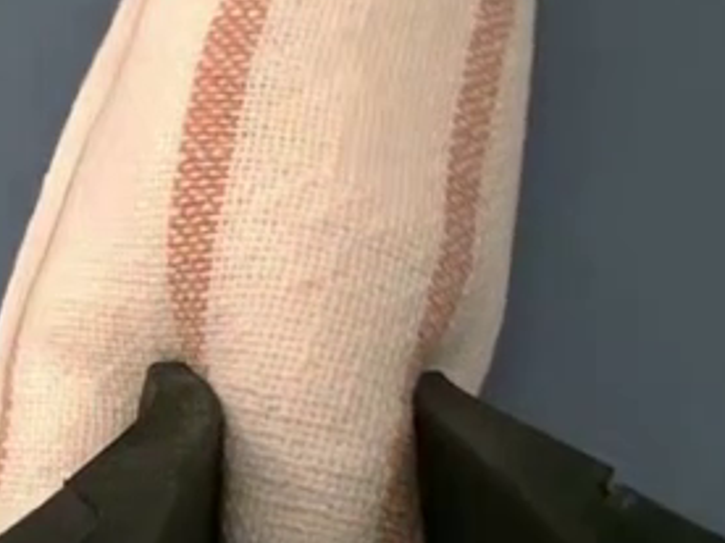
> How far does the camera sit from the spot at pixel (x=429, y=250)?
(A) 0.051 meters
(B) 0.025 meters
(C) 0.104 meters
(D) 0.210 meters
C
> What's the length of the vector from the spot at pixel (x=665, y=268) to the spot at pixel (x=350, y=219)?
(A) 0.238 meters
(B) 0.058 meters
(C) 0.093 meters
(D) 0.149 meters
B
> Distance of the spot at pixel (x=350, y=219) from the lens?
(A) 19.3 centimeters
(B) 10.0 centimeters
B
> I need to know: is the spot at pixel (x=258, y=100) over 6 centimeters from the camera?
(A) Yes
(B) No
A
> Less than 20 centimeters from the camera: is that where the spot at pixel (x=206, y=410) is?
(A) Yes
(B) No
A
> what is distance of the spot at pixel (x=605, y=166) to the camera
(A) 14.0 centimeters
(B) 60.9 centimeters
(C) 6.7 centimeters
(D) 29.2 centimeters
A
